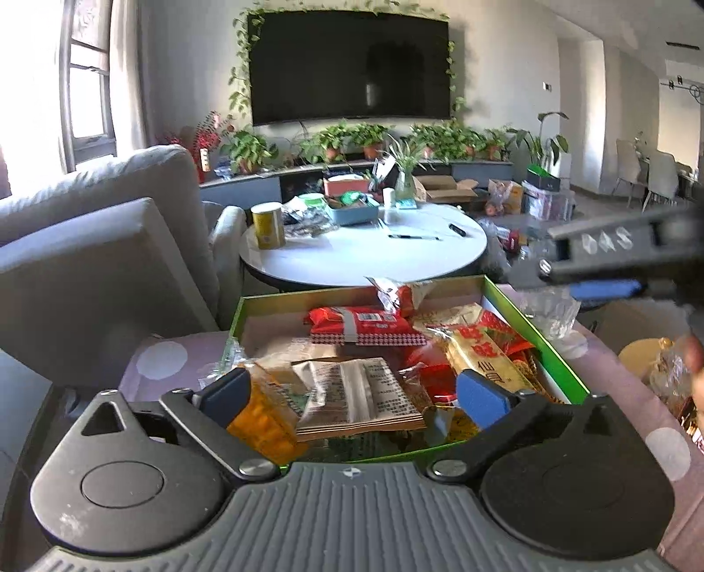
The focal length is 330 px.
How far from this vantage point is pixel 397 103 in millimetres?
2199

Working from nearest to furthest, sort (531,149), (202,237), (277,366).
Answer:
(277,366) → (202,237) → (531,149)

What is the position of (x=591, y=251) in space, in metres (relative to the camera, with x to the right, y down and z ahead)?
(0.096, -0.017, 0.105)

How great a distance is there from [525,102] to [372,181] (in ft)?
7.83

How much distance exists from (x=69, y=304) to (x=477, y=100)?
2987mm

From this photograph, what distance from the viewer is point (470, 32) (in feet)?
6.52

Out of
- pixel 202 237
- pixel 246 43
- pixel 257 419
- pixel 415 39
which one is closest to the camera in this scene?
pixel 257 419

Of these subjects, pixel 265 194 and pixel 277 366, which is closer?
pixel 277 366

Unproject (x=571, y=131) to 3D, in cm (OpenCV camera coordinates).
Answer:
(250.3, -186.1, 278.5)

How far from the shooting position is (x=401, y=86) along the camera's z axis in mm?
2134

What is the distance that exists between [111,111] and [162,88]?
44.5 cm

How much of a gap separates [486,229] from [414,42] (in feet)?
6.46

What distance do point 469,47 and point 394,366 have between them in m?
2.96

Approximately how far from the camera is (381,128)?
2183mm

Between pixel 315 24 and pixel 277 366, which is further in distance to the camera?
pixel 315 24

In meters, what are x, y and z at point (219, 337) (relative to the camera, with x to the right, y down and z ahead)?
(-0.162, 0.052, 0.384)

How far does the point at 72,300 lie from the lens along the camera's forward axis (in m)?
0.38

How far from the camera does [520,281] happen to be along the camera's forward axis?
156 mm

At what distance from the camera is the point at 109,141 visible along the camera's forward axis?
149.0 centimetres

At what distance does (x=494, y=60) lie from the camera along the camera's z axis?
214.7 cm

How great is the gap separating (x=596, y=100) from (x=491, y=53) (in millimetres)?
1746

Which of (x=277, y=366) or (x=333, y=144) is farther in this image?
(x=333, y=144)

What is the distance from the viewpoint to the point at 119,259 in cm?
35.5
